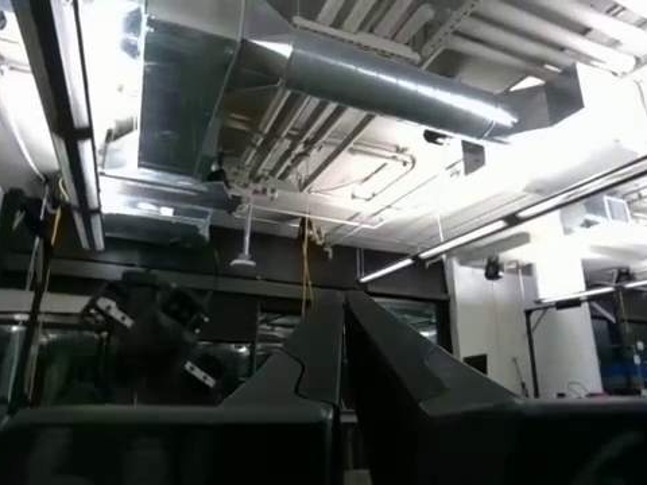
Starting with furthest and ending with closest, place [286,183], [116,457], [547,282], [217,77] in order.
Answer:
[547,282] > [286,183] > [217,77] > [116,457]

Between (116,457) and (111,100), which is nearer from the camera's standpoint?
(116,457)

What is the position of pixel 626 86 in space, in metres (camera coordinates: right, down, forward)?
(1.849, -0.952, 2.708)

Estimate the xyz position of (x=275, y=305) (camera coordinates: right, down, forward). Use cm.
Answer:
(-55.8, 72.5, 507.1)

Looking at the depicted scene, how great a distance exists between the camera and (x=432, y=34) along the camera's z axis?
251.5 centimetres

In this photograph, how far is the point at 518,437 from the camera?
0.037m

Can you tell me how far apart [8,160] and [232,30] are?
9.144 feet

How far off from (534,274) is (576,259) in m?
0.487

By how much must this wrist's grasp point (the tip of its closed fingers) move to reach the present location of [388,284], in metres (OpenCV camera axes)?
(0.788, 0.500, 5.282)

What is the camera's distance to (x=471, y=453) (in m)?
0.045

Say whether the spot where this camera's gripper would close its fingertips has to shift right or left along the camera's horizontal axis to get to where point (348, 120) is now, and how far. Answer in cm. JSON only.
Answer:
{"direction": "right", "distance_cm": 19.0}

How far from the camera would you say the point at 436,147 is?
12.303ft

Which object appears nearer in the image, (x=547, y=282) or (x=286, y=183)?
(x=286, y=183)

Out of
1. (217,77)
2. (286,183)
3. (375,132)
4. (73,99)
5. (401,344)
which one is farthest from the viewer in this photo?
(286,183)

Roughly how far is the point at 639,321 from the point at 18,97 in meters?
6.335

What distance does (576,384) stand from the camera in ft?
15.229

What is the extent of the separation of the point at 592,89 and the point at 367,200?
2.374m

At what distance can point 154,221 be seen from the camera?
4.564 m

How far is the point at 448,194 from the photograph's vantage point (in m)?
4.343

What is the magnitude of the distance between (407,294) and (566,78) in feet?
10.516

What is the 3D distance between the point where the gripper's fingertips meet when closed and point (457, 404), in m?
0.053

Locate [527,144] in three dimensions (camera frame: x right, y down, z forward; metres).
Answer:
(1.328, -0.637, 2.881)

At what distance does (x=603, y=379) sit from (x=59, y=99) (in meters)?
5.428

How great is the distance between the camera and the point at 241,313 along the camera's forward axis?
494.1 centimetres

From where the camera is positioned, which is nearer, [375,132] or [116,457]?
[116,457]

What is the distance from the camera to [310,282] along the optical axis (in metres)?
5.236

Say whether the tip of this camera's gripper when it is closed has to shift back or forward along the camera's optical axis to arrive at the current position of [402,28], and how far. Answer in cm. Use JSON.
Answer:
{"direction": "forward", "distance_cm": 243.7}
